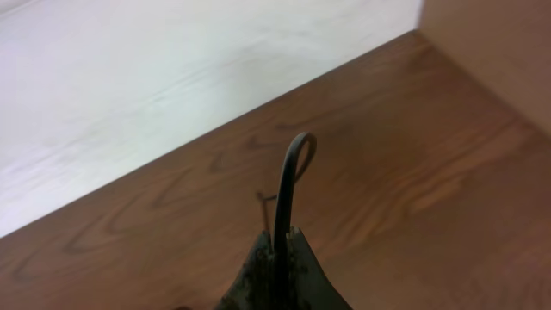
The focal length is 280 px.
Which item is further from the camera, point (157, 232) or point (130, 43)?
point (157, 232)

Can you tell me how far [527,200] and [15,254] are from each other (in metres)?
0.955

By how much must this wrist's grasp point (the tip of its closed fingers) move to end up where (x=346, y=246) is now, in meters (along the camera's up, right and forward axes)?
(-0.118, 0.121, 0.364)

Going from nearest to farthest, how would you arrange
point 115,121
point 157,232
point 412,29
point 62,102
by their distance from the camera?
point 62,102 → point 115,121 → point 157,232 → point 412,29

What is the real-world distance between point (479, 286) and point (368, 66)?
0.458 metres

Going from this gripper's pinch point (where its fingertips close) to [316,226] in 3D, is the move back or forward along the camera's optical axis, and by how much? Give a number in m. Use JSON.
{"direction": "forward", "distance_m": 0.389}

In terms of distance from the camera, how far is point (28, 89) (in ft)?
1.309

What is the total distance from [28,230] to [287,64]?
65.8 cm

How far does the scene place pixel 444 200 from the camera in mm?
462

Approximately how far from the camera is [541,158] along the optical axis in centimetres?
46.3

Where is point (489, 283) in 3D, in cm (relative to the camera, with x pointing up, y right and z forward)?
(-18.6, 31.0, 39.7)

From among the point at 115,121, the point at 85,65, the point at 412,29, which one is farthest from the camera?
the point at 412,29

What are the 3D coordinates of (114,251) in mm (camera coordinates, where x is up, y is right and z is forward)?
(-188, -305, 535)

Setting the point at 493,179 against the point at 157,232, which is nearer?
the point at 493,179

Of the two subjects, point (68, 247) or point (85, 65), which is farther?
point (68, 247)

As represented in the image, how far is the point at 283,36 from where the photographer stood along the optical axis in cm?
51.7

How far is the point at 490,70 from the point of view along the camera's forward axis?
524 mm

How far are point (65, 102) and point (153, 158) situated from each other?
8.32 inches

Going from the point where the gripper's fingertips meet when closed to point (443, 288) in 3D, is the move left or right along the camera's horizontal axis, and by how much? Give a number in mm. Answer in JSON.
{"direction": "right", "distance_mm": 250}

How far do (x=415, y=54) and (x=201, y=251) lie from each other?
60.8cm

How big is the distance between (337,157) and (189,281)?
1.142ft

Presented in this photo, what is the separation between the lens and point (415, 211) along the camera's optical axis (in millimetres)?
463

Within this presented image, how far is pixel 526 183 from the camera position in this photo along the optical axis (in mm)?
449

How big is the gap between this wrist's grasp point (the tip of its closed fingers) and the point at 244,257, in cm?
41.7

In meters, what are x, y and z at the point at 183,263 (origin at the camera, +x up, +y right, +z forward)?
(-0.196, -0.160, 0.499)

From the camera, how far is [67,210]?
0.601 metres

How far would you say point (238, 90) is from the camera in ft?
1.878
